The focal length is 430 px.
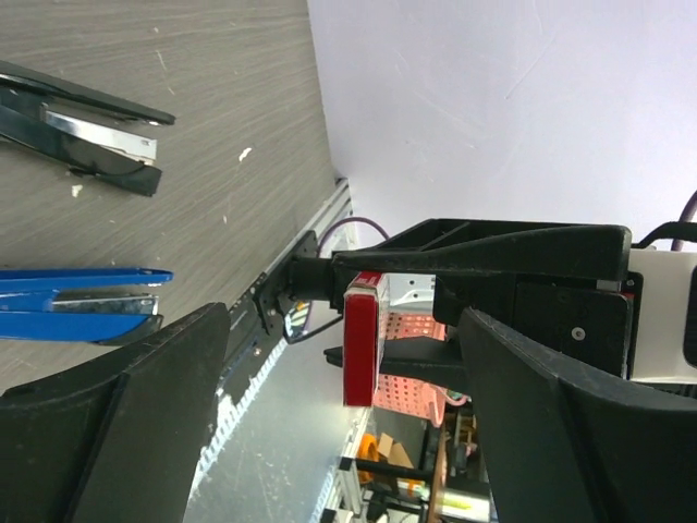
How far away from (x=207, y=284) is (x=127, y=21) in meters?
0.251

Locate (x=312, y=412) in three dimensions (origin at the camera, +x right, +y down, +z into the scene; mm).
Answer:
(-64, 258, 738)

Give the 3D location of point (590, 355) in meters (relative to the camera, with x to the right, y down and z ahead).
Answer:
(0.107, 0.041, 0.188)

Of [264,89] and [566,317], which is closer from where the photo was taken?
[566,317]

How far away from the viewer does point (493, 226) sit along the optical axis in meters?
0.217

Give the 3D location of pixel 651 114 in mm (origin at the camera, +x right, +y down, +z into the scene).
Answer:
(486, -237, 676)

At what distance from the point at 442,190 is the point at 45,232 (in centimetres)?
68.2

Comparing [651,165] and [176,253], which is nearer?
[176,253]

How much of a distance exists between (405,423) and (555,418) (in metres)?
5.015

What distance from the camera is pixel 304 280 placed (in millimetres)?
611

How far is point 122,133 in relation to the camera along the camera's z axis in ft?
1.044

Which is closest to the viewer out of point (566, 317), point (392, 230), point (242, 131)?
point (566, 317)

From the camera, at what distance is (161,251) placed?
0.395 meters

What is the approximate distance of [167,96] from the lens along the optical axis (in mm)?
394

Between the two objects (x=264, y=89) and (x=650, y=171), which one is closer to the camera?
(x=264, y=89)

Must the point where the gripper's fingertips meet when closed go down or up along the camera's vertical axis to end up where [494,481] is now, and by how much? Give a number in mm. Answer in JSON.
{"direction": "down", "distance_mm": 40}

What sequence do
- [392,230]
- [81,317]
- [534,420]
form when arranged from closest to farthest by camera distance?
1. [534,420]
2. [81,317]
3. [392,230]

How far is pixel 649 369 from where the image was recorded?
0.600 feet

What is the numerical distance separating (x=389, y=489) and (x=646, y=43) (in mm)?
3662

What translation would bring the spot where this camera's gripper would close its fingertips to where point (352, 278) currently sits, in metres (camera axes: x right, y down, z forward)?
(0.007, 0.003, 0.413)

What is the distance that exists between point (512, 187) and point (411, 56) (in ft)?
0.988

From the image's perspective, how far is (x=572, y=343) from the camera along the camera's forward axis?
0.635ft

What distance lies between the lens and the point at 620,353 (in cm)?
17.9

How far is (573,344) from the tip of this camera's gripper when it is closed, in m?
0.115

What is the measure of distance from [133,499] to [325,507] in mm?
836

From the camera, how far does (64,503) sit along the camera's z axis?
66 mm

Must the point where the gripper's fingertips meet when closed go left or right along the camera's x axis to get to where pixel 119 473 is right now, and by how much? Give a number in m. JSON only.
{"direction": "left", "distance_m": 0.039}
